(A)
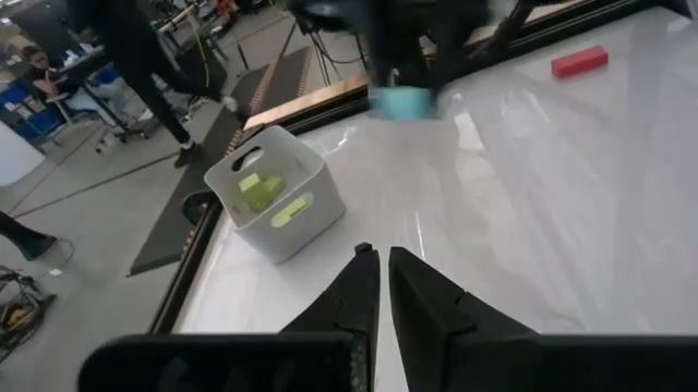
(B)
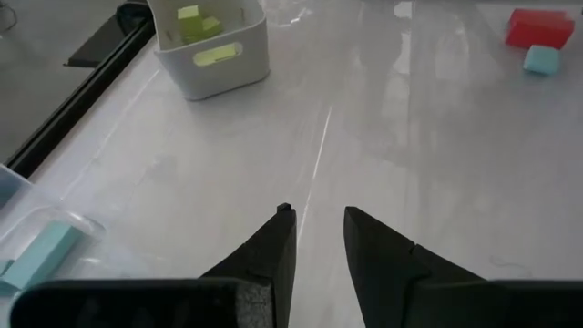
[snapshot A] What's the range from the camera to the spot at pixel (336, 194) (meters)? The distance from the camera to the spot at pixel (336, 194) is 0.447 m.
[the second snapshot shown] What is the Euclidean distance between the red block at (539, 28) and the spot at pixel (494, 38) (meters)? The red block at (539, 28) and the spot at pixel (494, 38) are 0.048 m apart.
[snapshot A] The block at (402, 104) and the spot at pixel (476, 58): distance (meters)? The estimated distance from the spot at pixel (476, 58) to the block at (402, 104) is 0.402 m.
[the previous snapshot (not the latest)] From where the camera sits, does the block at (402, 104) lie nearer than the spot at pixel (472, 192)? yes
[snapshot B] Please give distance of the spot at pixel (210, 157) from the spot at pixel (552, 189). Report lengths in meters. Taking depth into account, the spot at pixel (210, 157) and the spot at pixel (552, 189) are 0.340 m apart.
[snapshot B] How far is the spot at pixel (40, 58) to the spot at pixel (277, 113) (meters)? The direct distance between the spot at pixel (40, 58) and the spot at pixel (277, 113) works out to 2.842 m.
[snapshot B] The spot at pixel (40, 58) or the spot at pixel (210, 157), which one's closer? Measured from the camera, the closer of the spot at pixel (210, 157) and the spot at pixel (40, 58) is the spot at pixel (210, 157).
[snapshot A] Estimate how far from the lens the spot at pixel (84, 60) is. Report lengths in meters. The depth at the spot at pixel (84, 60) is 3.645 m.
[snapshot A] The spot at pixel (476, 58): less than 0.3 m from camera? no
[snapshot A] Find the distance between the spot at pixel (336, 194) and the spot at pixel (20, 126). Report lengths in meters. Measured point to point, the spot at pixel (336, 194) and the spot at pixel (20, 126) are 6.355 m apart.
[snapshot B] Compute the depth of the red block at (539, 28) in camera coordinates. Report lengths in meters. The red block at (539, 28) is at a depth of 0.361 m.
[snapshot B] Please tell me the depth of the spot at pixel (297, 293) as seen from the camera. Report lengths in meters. Along the camera's viewing axis, the spot at pixel (297, 293) is 0.241 m out.
